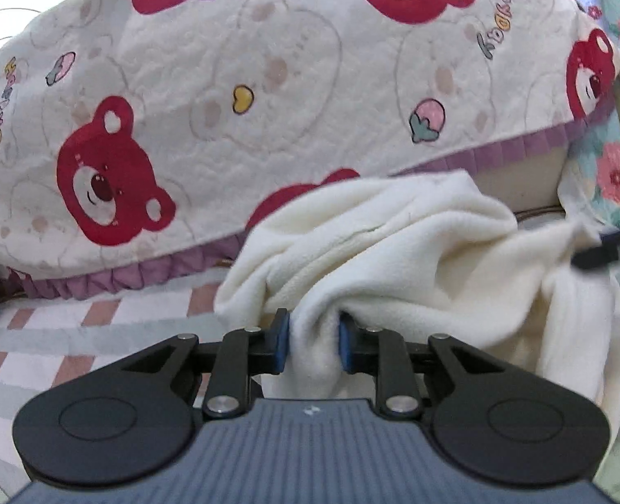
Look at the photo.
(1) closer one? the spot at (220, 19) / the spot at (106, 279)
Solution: the spot at (220, 19)
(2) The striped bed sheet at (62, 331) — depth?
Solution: 36.1 cm
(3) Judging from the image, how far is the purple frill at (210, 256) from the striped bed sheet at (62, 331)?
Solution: 29.5 cm
